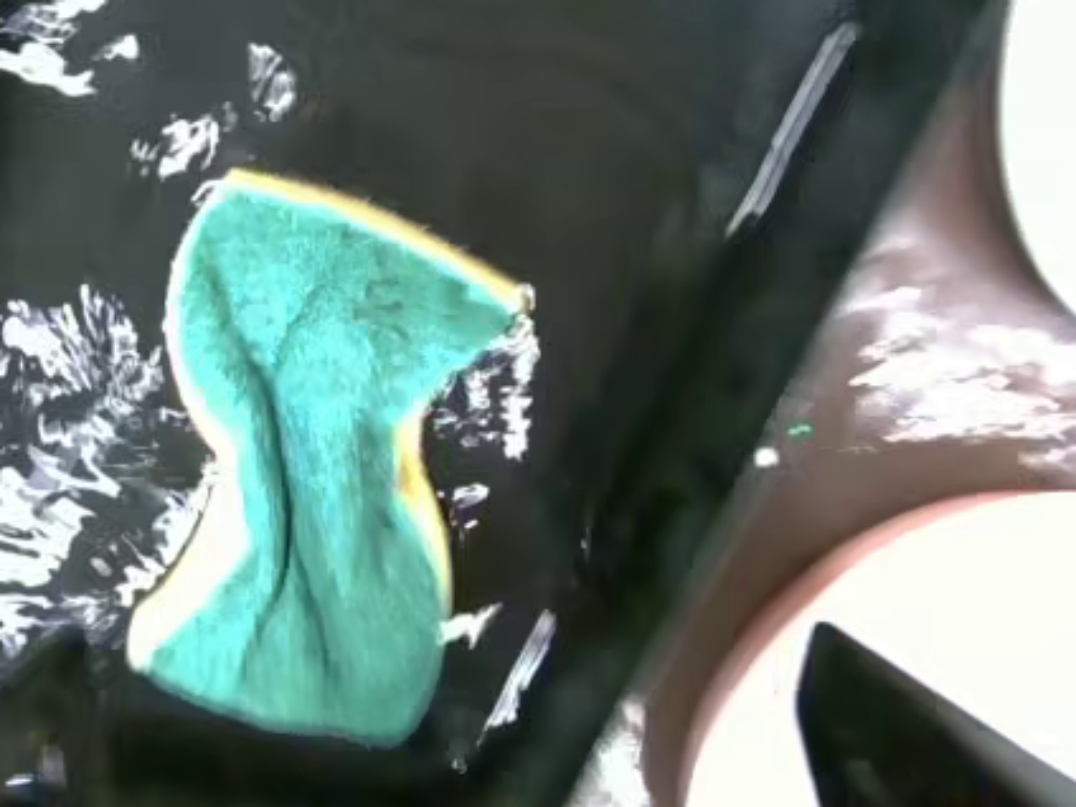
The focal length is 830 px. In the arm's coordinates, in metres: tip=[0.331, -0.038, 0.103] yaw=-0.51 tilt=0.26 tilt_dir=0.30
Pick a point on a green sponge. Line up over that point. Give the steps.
Green sponge: at (333, 310)
Where the gripper would land: (375, 428)
Offset right in the image ≈ -0.007 m
Offset up in the image ≈ 0.026 m
Image right, in the arm's axes = (cos(yaw), sin(yaw)) = (cos(-0.51), sin(-0.51)) = (0.873, -0.488)
Image up, in the arm's axes = (-sin(yaw), cos(yaw)) = (0.488, 0.873)
Move = offset right × image right + offset up × image up = -0.007 × (0.873, -0.488) + 0.026 × (0.488, 0.873) = (0.007, 0.026) m
Goal = tip + move = (0.331, -0.038) + (0.007, 0.026) = (0.338, -0.012) m
Length of the move = √(0.007² + 0.026²) = 0.027 m
Lined up before the move (within 0.02 m)? 0.027 ≥ 0.02, so no
